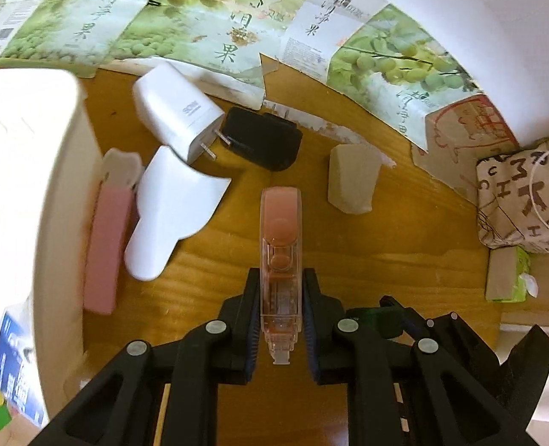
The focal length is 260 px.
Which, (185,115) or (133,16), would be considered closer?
(185,115)

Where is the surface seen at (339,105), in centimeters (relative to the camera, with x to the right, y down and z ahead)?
(6.5, -11.8, 23.9)

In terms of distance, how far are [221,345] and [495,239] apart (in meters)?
0.421

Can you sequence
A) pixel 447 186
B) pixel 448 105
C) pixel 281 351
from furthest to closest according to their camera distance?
pixel 447 186 > pixel 448 105 > pixel 281 351

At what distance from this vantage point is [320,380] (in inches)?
2.67

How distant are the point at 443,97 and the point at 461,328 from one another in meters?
0.256

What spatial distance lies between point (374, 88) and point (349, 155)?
0.120 metres

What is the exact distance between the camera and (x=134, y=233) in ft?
0.483

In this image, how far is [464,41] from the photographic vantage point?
0.499 ft

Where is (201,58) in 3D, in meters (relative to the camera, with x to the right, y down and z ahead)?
(-0.065, -0.143, 0.189)

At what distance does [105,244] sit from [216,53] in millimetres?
182

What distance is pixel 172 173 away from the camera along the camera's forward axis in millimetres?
154

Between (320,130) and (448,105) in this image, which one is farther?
(448,105)

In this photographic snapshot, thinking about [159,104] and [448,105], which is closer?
[159,104]

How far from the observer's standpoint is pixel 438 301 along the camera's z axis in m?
0.272

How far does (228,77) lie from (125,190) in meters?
0.128

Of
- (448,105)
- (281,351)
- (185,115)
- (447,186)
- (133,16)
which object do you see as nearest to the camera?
(281,351)

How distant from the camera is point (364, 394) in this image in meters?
0.050

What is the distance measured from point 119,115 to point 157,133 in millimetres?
50

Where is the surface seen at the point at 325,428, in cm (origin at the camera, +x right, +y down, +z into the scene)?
(4.9, 21.0, 20.0)

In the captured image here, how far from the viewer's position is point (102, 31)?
0.154 m

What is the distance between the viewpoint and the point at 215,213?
0.186 metres

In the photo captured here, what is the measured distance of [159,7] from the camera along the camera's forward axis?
175 mm
